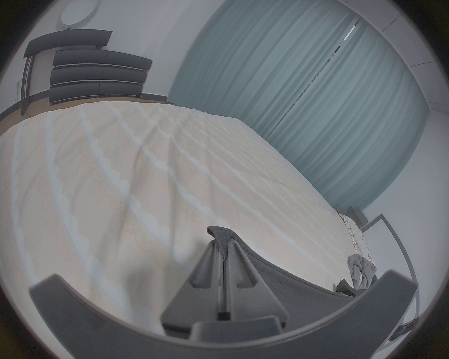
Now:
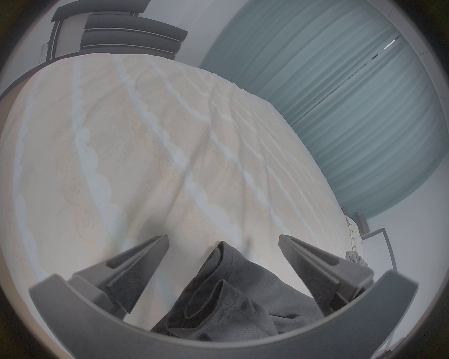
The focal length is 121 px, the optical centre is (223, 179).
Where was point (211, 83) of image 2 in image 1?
[156, 119]
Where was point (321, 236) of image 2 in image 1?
[310, 269]
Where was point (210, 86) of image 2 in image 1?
[152, 124]
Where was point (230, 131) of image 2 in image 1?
[162, 186]
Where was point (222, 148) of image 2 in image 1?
[144, 221]
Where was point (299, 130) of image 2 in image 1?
[275, 140]
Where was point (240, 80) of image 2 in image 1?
[209, 102]
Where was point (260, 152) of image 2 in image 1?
[210, 200]
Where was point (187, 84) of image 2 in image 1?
[120, 131]
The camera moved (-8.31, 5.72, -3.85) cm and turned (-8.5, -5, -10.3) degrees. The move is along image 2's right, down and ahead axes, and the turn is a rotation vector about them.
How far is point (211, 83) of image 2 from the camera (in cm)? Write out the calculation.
Match in image 1: (156, 119)
Lens distortion: too large to triangulate
Depth by eye ≈ 29.8 cm
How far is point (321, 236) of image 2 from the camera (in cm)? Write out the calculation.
Match in image 1: (310, 269)
Lens distortion: too large to triangulate
Depth by eye ≈ 25.8 cm
